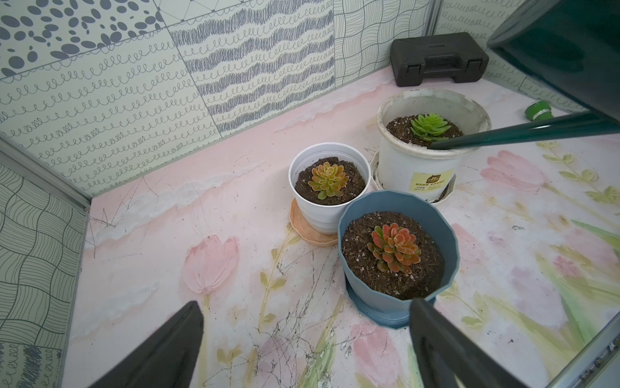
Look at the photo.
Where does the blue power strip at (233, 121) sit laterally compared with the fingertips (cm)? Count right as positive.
blue power strip not visible

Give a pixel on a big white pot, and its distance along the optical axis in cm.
(416, 168), 35.0 cm

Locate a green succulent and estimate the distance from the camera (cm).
(429, 126), 37.0 cm

